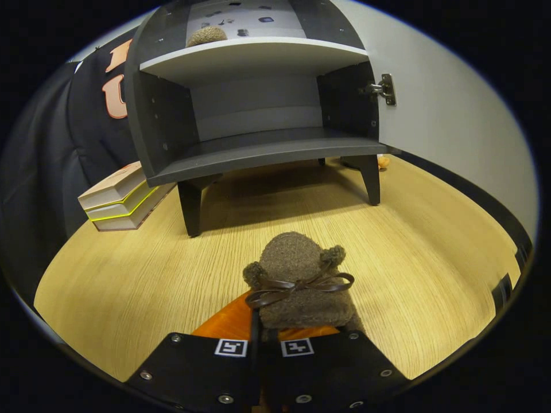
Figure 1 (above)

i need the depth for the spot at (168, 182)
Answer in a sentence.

Measured from the camera, the spot at (168, 182) is 19.4 cm away.

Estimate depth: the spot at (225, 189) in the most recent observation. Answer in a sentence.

Seen from the camera, the spot at (225, 189) in the most recent observation lies at a depth of 39.2 cm.

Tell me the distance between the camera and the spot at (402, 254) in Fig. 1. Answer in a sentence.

The camera is separated from the spot at (402, 254) in Fig. 1 by 19.0 cm.

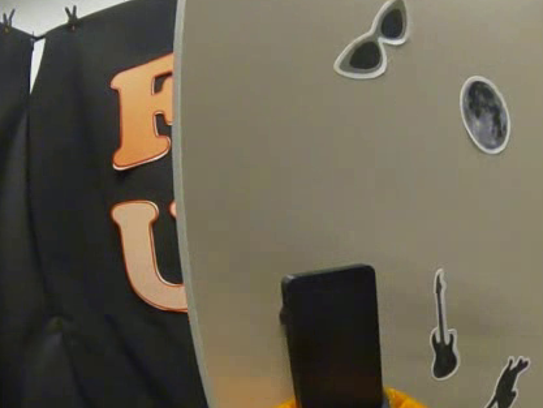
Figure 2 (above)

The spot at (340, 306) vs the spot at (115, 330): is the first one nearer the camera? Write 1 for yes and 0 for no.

1

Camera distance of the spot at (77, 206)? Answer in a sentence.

The depth of the spot at (77, 206) is 103.1 cm.

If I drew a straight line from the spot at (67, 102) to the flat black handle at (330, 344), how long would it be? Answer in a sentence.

Going straight from the spot at (67, 102) to the flat black handle at (330, 344) covers 121.5 cm.

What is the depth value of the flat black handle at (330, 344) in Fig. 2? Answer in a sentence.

The z-distance from the camera to the flat black handle at (330, 344) in Fig. 2 is 13.5 cm.

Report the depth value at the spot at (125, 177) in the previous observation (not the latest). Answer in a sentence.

The distance between the lens and the spot at (125, 177) in the previous observation (not the latest) is 27.8 cm.

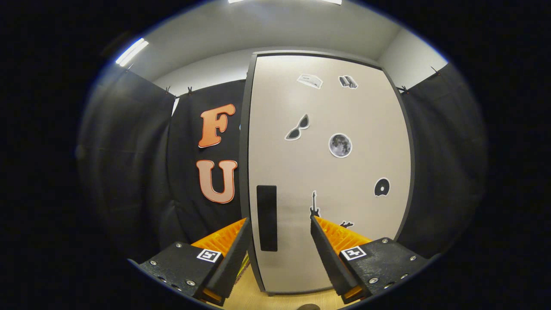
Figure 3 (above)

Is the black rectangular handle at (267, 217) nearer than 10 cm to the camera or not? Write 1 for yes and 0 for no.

0

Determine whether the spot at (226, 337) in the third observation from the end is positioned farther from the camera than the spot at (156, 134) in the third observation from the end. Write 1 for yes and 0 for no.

0

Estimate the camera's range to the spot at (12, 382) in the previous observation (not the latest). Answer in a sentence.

The camera is separated from the spot at (12, 382) in the previous observation (not the latest) by 86.8 cm.

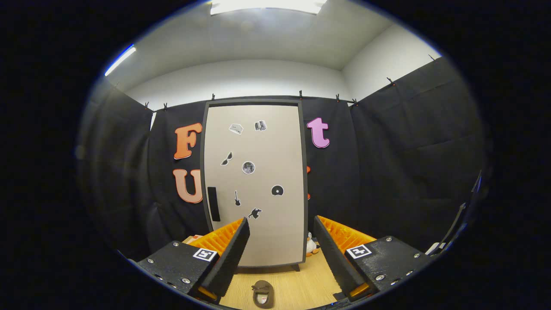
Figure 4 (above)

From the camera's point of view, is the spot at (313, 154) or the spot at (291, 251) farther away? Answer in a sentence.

Between the spot at (291, 251) and the spot at (313, 154), the one lying at greater depth is the spot at (313, 154).

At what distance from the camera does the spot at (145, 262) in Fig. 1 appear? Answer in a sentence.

The depth of the spot at (145, 262) in Fig. 1 is 21.5 cm.

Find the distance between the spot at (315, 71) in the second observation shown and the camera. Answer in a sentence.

Along the camera's viewing axis, the spot at (315, 71) in the second observation shown is 16.9 cm out.

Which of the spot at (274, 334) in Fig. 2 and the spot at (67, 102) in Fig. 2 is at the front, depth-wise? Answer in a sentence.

Of the spot at (274, 334) in Fig. 2 and the spot at (67, 102) in Fig. 2, the camera is closer to the spot at (274, 334) in Fig. 2.

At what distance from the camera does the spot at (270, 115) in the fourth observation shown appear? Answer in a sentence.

The camera sees the spot at (270, 115) in the fourth observation shown at a depth of 48.9 cm.

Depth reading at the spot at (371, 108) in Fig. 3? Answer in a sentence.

Judging by eye, the spot at (371, 108) in Fig. 3 is 22.6 cm from the camera.

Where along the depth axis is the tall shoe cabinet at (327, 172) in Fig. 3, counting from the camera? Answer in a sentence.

The tall shoe cabinet at (327, 172) in Fig. 3 appears at a camera distance of 22.5 cm.

